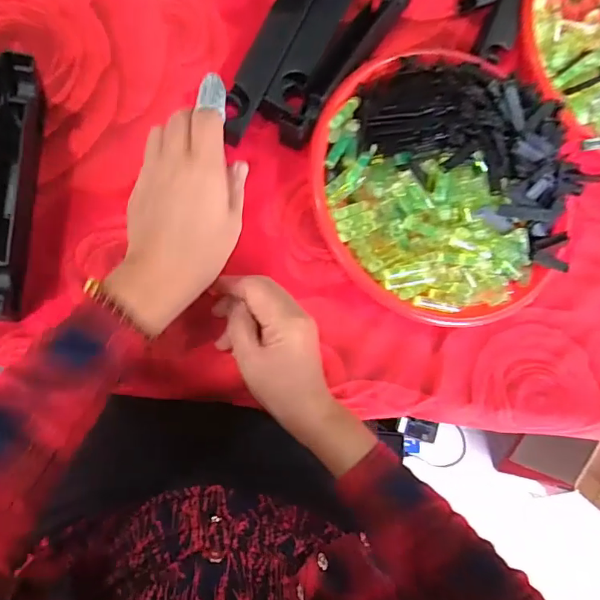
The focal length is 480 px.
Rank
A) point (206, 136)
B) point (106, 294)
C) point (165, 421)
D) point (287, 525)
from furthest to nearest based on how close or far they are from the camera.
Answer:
point (165, 421)
point (287, 525)
point (206, 136)
point (106, 294)

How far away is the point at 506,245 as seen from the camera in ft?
1.563

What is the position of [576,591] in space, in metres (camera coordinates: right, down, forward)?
(0.620, 0.681, 1.157)

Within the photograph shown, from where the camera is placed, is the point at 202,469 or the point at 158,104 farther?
the point at 202,469

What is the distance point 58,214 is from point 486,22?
0.458 meters

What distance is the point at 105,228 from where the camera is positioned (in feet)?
1.316

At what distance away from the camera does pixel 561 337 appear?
53.3 centimetres

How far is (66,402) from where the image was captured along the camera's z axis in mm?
271

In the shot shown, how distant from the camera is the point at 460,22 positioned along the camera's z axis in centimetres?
54.9

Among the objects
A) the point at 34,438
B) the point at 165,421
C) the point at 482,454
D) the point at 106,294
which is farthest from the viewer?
the point at 482,454

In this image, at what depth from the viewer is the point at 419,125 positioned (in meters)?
0.463

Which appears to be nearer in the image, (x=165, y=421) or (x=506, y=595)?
(x=506, y=595)

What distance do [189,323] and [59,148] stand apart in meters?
0.188

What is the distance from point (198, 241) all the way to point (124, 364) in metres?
0.098

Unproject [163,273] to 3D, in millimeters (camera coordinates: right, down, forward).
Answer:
(-94, -16, 315)

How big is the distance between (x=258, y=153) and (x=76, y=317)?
0.785 feet

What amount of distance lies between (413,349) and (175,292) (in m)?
0.247

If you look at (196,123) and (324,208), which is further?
(324,208)

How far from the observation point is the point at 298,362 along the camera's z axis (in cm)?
36.7

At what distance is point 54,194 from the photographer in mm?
388

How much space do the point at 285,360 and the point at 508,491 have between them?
3.102 ft

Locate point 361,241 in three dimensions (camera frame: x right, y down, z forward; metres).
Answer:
(0.049, -0.049, 0.454)

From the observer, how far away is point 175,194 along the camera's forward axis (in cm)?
32.6
